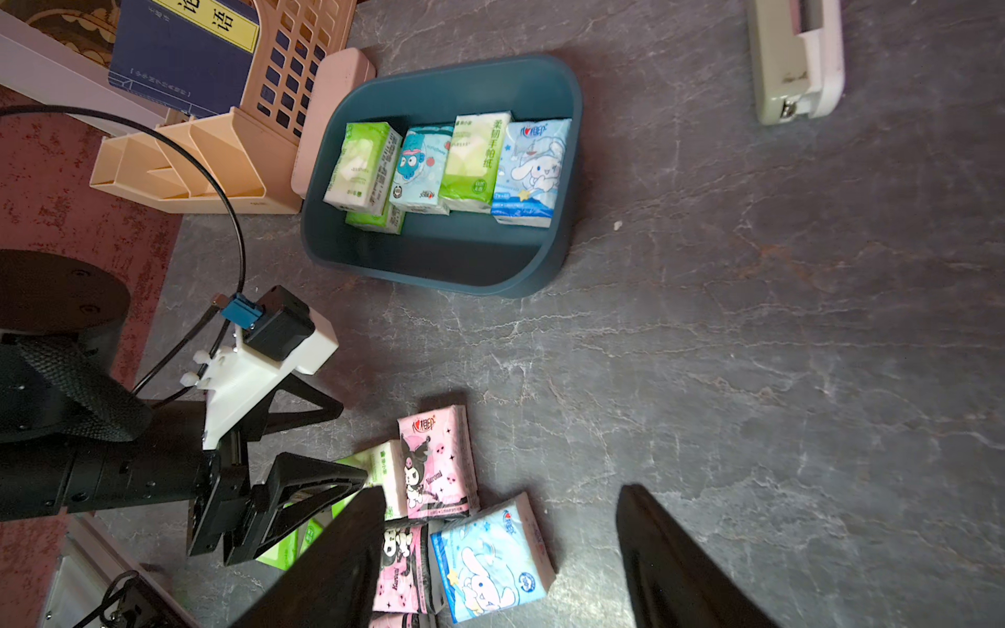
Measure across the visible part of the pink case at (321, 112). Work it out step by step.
True span ≈ 13.6 cm
Opposite edges: (294, 160), (358, 50)
Span in the image = √((358 - 294)² + (160 - 50)²) = 127 px
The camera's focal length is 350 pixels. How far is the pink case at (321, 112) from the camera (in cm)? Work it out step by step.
Distance = focal length × true span / span in the image = 350 × 13.6 / 127 = 37.5 cm
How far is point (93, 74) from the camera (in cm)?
37.7
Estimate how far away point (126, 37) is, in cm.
35.0
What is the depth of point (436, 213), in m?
0.325
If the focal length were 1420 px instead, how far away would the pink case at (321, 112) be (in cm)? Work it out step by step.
Distance = focal length × true span / span in the image = 1420 × 13.6 / 127 = 152.1 cm
